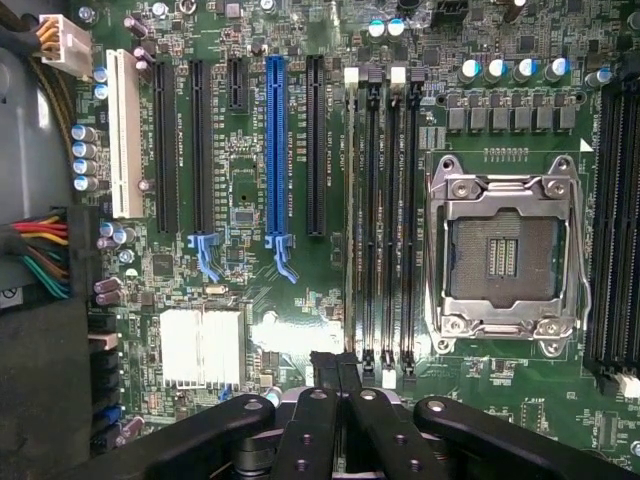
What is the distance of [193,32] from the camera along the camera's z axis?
20.8 centimetres

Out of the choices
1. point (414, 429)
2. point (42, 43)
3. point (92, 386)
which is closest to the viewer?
point (414, 429)

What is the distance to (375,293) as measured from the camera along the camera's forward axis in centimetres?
20.9

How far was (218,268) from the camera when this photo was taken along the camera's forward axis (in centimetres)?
21.9

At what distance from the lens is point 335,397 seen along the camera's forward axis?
10.8 cm

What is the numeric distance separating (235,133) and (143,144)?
0.052 metres

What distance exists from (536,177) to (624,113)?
0.162 ft

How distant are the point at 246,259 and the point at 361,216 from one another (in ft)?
0.219

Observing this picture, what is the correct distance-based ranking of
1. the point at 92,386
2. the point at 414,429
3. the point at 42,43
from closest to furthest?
the point at 414,429, the point at 42,43, the point at 92,386

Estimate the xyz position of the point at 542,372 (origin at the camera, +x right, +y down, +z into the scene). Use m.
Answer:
(0.118, 0.067, 0.206)

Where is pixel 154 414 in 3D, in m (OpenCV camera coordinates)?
(-0.098, 0.101, 0.231)

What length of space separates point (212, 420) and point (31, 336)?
128 mm

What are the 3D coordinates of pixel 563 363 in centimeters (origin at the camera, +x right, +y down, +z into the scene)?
(12.8, 6.2, 20.4)

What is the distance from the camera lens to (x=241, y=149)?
211mm

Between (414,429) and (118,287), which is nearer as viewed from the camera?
(414,429)

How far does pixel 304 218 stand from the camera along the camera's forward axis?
8.31 inches

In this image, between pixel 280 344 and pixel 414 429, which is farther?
pixel 280 344

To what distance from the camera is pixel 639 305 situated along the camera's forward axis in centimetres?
19.4

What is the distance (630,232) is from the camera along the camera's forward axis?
7.54 inches

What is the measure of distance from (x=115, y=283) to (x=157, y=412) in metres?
0.080

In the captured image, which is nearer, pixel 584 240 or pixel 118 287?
pixel 584 240

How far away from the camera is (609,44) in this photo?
189mm

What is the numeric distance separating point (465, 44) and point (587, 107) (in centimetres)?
6.8
